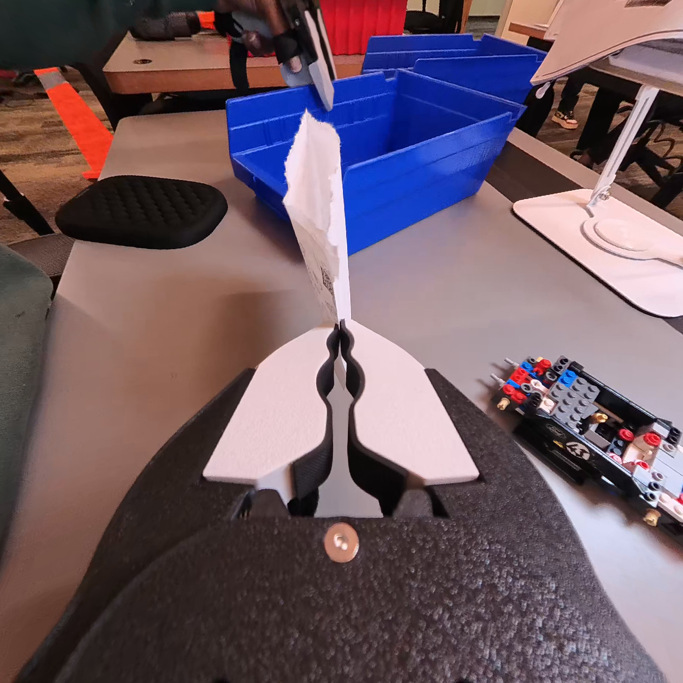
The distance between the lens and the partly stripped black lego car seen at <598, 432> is 20 cm.
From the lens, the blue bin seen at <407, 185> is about 30 cm away.
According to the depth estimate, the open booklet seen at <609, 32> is 25 cm from the camera.
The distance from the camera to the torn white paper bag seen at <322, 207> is 11 cm.
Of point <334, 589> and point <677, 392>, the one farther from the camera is point <677, 392>.
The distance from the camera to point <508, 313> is 28 cm.
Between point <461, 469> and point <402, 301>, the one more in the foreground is point <461, 469>.
